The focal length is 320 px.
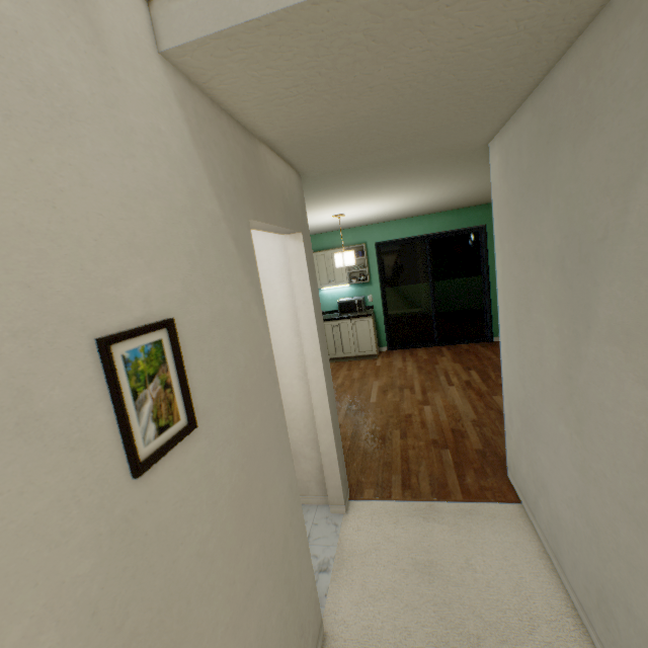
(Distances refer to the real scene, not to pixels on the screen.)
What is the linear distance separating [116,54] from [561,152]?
154cm

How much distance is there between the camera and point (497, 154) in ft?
6.68

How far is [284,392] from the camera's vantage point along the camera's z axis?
2480 millimetres

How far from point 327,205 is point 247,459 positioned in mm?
2967

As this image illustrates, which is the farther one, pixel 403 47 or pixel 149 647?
pixel 403 47

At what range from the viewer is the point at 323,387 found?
2.30 metres

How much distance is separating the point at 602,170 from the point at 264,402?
144 cm

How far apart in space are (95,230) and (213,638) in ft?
3.43

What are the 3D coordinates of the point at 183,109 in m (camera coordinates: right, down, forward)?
(-0.42, -0.65, 0.98)

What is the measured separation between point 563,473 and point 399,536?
114 centimetres

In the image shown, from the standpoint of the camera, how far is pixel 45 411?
0.52m

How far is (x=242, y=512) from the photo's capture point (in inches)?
41.5

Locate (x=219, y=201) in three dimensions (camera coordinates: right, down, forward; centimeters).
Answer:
(-36, -42, 112)

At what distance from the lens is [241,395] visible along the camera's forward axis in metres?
1.13

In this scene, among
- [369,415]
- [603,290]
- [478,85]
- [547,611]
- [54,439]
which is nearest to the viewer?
[54,439]

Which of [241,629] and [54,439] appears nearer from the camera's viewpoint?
[54,439]

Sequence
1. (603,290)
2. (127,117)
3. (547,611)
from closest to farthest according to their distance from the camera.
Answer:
1. (127,117)
2. (603,290)
3. (547,611)

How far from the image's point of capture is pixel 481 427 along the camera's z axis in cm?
335

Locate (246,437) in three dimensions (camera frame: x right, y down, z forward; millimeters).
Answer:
(-271, 398, 1133)

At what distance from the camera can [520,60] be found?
121cm

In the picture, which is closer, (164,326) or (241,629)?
(164,326)

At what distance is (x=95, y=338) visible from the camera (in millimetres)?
612

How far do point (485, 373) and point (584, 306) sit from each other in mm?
3790
